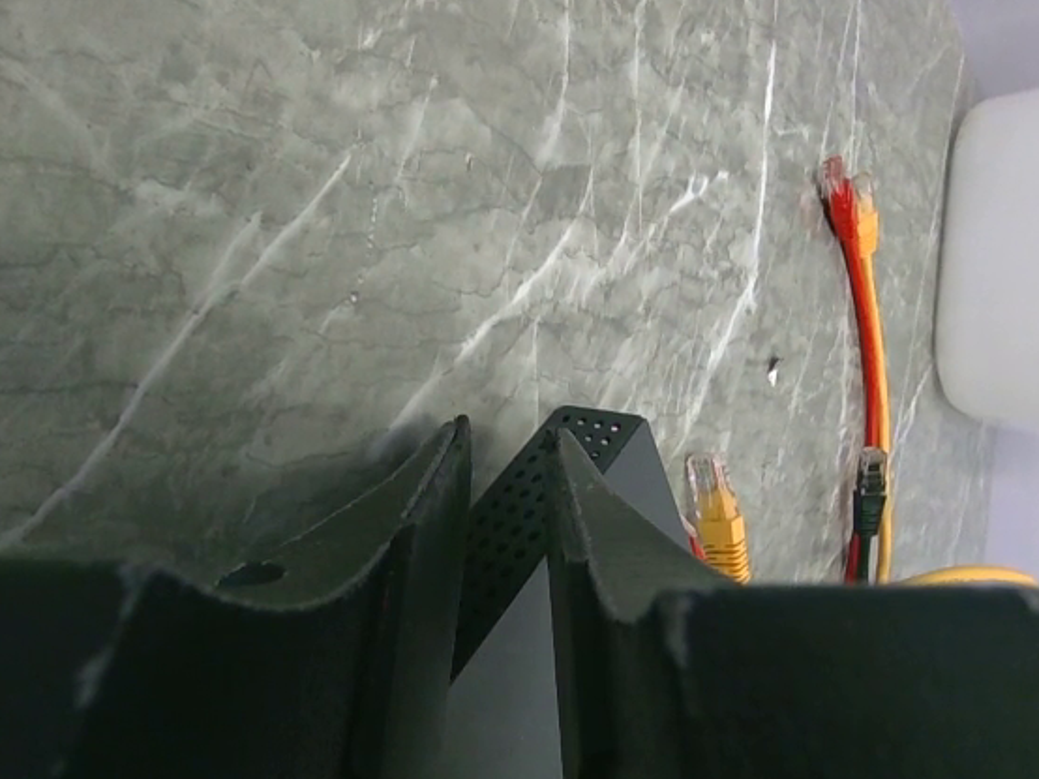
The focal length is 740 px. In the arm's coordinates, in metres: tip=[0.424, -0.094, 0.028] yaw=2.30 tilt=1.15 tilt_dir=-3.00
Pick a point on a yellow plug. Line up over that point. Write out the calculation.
Yellow plug: at (719, 519)
Going straight down, the gripper lands at: (449, 434)
Error right in the picture ≈ 0.104 m
Error up in the picture ≈ -0.035 m
Picture right, in the arm's axes = (cos(yaw), sin(yaw)) = (cos(2.30), sin(2.30)) = (-0.666, 0.746)
Picture up, in the arm's axes = (-sin(yaw), cos(yaw)) = (-0.746, -0.666)
Move = error right · picture right + error up · picture up = 0.104 · (-0.666, 0.746) + (-0.035) · (-0.746, -0.666) = (-0.043, 0.101) m
Goal = tip + move = (0.424, -0.094) + (-0.043, 0.101) = (0.381, 0.007) m
Length of the move = √((-0.043)² + 0.101²) = 0.110 m
Already lined up (within 0.02 m)? 0.110 ≥ 0.02, so no
